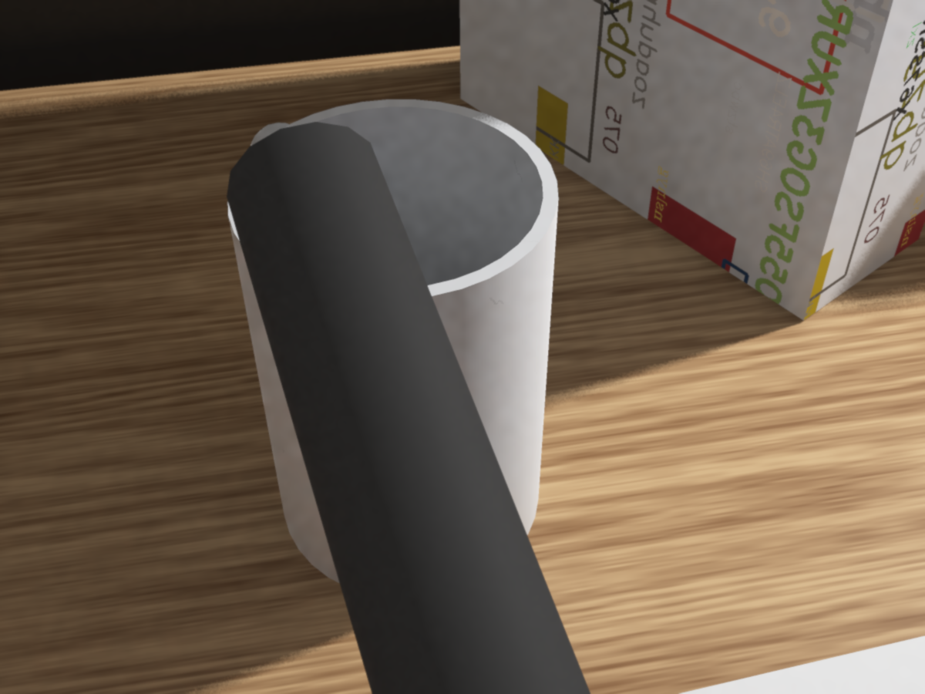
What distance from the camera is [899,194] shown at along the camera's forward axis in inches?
13.25

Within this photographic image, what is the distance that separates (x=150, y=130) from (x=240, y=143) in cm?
3.5

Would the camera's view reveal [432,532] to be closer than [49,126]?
Yes

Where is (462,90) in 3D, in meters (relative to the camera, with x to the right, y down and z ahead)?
(0.000, -0.095, 0.424)

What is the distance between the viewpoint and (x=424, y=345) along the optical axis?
0.14 metres

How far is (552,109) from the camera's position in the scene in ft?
1.27

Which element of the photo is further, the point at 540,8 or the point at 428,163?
the point at 540,8

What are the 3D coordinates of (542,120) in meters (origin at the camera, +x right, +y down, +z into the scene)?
(0.027, -0.078, 0.395)

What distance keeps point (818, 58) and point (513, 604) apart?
220 millimetres

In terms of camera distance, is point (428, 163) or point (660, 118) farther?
point (660, 118)

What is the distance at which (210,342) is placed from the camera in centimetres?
33.7

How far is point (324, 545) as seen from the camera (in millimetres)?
269

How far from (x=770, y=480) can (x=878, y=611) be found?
1.70 inches

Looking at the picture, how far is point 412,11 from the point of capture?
47.0cm

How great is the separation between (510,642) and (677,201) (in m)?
0.27

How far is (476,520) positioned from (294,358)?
0.105 feet

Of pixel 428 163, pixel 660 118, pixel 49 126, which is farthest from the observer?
pixel 49 126

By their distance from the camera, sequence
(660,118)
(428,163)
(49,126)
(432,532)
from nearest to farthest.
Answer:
(432,532) → (428,163) → (660,118) → (49,126)

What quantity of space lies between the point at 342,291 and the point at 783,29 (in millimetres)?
201

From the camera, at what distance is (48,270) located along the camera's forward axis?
0.36 metres

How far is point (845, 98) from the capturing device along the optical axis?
292 millimetres

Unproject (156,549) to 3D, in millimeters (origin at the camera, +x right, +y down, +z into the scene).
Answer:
(-76, 50, 285)

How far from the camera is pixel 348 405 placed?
0.13 metres
